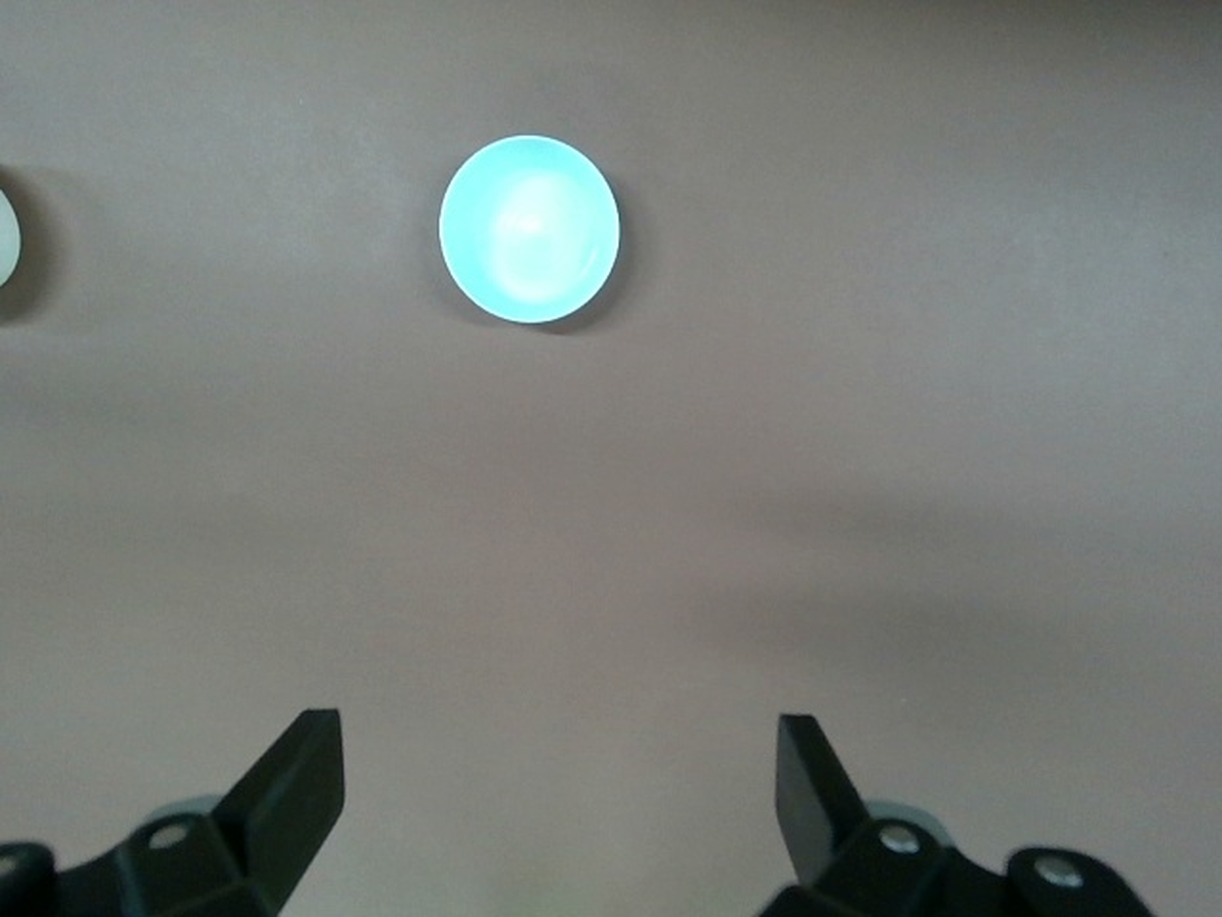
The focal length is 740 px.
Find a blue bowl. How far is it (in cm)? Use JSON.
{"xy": [529, 226], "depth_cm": 52.6}
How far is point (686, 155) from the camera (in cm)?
52.2
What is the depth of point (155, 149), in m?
0.53
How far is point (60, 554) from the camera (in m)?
0.59
